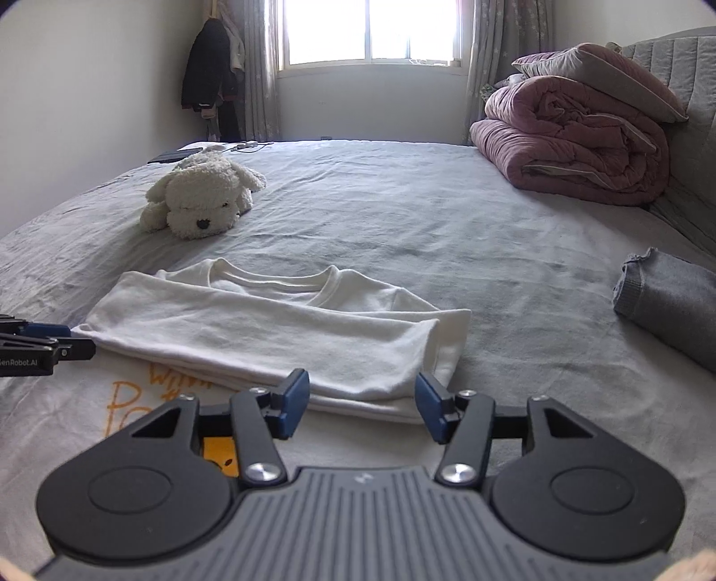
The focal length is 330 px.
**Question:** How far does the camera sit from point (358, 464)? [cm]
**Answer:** In camera coordinates, point (358, 464) has a depth of 17.0 cm.

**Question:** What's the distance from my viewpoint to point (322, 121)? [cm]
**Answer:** Looking through the camera, point (322, 121) is about 227.1 cm away.

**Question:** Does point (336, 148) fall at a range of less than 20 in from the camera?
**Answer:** no

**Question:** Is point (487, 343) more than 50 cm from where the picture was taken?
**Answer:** no

